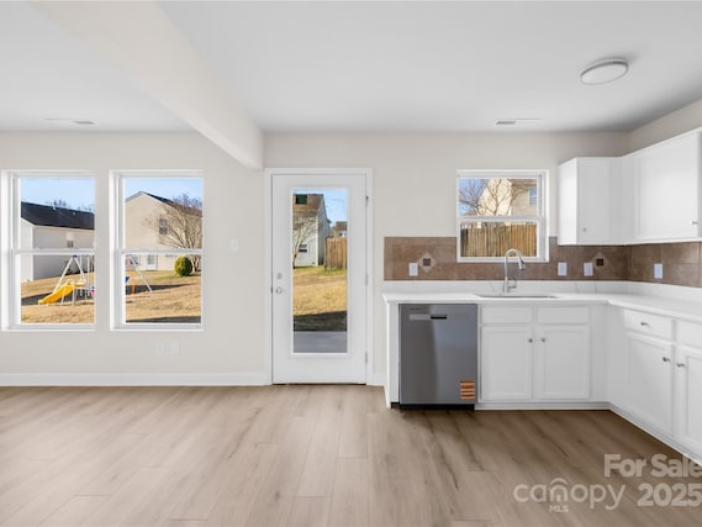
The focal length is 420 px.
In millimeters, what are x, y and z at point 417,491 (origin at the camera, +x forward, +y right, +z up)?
(2222, 346, -1194)

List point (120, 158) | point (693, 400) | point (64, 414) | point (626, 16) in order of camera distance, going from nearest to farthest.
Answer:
point (626, 16) < point (693, 400) < point (64, 414) < point (120, 158)

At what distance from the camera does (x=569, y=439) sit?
9.46 feet

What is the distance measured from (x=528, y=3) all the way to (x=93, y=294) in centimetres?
420

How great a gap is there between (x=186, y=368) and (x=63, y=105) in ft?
8.00

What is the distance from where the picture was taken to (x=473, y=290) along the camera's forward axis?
402 centimetres

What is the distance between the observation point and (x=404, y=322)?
3370 mm

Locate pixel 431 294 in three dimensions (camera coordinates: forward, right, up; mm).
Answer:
(3798, 712, -276)

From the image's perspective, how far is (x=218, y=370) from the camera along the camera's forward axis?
3.98 meters

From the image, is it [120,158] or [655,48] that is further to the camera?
[120,158]

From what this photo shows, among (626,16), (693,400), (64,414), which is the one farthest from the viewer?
(64,414)

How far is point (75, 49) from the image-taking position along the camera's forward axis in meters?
2.32

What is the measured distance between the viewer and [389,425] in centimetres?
309

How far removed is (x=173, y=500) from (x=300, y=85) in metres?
2.59

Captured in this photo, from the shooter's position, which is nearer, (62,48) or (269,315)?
(62,48)

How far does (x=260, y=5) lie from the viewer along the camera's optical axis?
1.94m

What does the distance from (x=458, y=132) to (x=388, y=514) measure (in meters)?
3.24

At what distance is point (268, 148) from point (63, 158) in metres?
1.95

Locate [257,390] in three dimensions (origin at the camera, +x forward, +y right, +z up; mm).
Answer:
(3840, -862, -1164)

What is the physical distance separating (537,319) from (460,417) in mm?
989

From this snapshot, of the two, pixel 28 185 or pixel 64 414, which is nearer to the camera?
pixel 64 414

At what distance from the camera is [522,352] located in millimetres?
3412

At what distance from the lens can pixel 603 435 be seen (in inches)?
117
